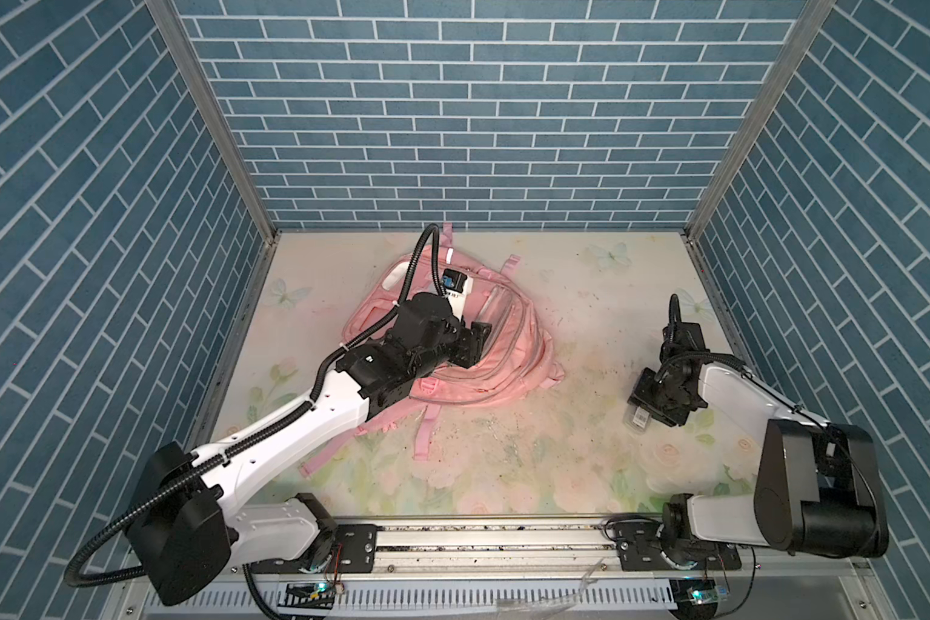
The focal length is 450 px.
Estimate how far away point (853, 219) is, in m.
0.76
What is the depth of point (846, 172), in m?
0.78
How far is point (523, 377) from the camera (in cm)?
89.4
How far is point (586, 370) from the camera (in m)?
0.98
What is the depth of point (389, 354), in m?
0.60
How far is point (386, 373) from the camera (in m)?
0.56
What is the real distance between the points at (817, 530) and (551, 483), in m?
0.46
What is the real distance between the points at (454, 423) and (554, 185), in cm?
64.1
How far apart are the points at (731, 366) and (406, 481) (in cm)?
58.1
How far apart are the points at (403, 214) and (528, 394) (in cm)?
59.8
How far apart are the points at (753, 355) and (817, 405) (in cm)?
20.4
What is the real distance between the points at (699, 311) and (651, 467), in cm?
42.2
